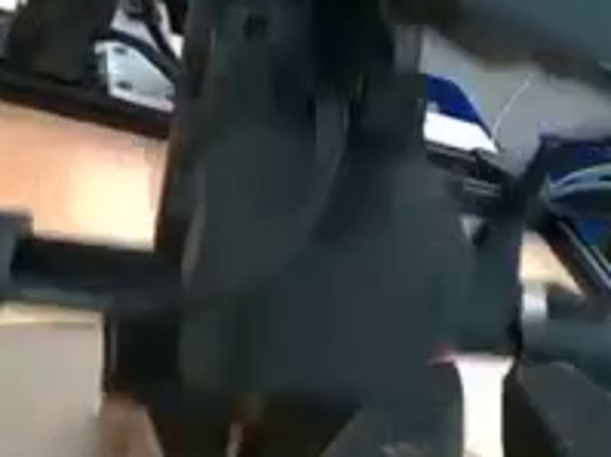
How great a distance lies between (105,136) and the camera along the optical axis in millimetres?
599

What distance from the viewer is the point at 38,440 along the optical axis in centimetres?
37.5

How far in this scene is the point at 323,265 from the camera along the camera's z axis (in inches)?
7.58

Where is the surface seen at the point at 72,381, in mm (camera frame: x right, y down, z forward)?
(-93, 62, 408)

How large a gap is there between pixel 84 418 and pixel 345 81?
0.751ft

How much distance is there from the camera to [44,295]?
0.229 m

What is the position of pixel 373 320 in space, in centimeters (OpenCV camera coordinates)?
(1.3, 1.8, 19.2)

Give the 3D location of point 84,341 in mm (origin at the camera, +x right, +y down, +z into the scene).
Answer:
(-93, 48, 431)

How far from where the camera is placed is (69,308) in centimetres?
23.3

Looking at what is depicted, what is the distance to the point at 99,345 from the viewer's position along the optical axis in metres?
0.433

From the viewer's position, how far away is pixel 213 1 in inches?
8.79

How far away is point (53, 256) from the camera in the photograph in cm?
23.2

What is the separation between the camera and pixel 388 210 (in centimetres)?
19.5

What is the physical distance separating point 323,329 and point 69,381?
240 mm

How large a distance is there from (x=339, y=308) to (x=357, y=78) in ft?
0.172
